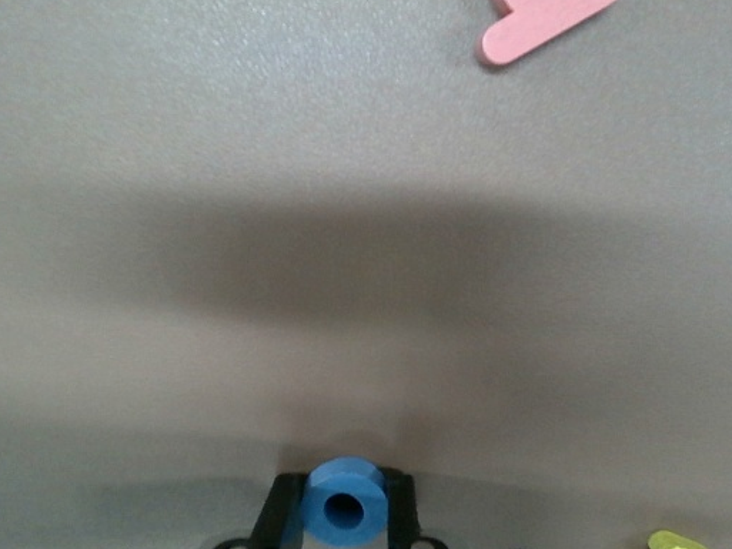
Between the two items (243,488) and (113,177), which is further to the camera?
(243,488)

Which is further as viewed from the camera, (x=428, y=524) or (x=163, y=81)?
(x=428, y=524)

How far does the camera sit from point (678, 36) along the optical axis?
0.421ft

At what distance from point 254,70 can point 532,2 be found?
0.062 meters

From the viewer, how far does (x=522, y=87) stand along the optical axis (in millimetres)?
130

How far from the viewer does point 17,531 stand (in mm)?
155

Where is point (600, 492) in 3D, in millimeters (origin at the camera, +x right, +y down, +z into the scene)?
(69, 64, 158)

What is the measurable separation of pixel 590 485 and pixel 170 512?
4.79 inches

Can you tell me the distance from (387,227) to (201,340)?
0.183ft

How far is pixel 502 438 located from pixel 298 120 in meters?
0.101

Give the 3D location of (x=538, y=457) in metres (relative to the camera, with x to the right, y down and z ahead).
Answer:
(0.049, 0.052, 0.154)

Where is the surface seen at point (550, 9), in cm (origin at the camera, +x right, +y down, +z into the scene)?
(3.9, -5.6, 11.8)

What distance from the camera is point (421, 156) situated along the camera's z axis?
0.437 feet

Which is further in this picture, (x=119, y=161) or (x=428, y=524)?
(x=428, y=524)

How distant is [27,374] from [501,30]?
0.143 meters

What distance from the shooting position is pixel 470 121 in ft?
0.432

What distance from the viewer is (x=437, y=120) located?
0.131 m

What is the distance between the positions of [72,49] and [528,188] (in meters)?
0.110

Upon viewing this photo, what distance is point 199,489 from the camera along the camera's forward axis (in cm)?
15.4

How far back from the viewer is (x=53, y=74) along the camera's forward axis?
127 mm

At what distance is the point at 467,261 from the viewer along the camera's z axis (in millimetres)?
140
